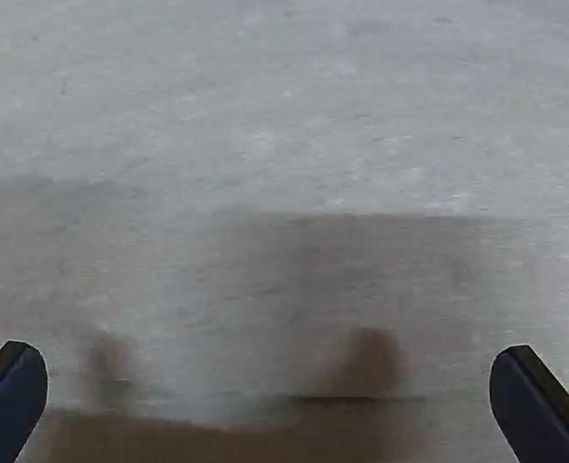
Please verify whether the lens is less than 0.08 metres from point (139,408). no
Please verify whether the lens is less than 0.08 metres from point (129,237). no
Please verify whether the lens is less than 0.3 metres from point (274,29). yes
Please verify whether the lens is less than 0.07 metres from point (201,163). no
